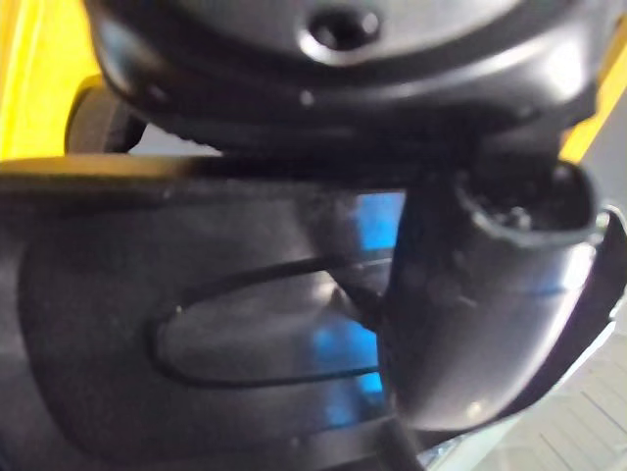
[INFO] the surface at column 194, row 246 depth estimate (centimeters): 6.7
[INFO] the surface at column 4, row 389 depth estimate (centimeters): 6.8
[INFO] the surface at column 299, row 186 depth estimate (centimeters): 6.3
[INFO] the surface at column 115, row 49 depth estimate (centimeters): 4.5
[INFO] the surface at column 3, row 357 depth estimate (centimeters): 6.6
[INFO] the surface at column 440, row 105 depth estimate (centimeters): 4.6
